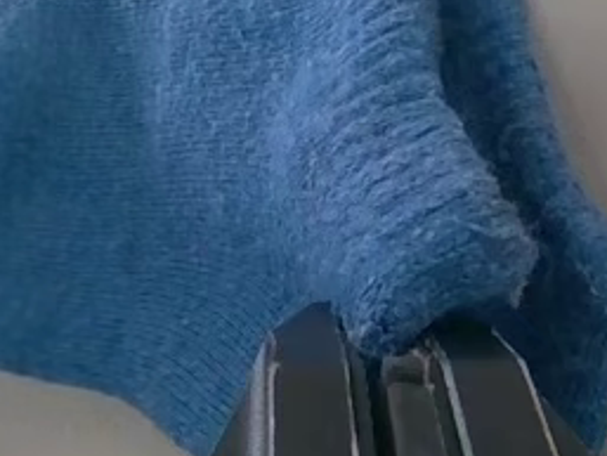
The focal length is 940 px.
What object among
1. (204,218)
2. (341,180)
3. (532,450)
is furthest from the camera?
(204,218)

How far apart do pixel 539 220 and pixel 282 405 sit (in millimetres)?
49

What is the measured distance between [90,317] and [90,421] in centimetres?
4.9

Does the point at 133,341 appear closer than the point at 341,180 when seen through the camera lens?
No

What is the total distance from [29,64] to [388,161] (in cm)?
9.2

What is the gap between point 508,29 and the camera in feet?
0.394

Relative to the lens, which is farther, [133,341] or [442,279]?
[133,341]

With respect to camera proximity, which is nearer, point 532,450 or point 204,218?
point 532,450

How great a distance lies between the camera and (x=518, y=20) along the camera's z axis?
0.400 feet

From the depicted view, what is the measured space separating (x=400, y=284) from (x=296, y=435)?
0.020 meters

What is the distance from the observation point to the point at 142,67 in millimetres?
150

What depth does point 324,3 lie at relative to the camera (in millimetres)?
119

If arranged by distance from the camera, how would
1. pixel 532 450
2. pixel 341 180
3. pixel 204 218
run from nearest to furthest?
pixel 532 450, pixel 341 180, pixel 204 218

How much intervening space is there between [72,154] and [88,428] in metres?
0.066

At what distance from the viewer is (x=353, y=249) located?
88 mm

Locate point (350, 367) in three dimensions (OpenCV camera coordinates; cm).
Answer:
(0.4, 1.2, 7.8)

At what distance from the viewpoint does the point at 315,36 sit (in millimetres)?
119

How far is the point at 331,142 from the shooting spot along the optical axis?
0.329 feet

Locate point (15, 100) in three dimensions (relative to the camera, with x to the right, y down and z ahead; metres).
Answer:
(-0.051, -0.023, 0.164)

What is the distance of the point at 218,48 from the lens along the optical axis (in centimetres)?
13.6

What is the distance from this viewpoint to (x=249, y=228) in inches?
5.13

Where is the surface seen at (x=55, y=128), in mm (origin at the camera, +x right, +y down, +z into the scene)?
(-43, -17, 161)
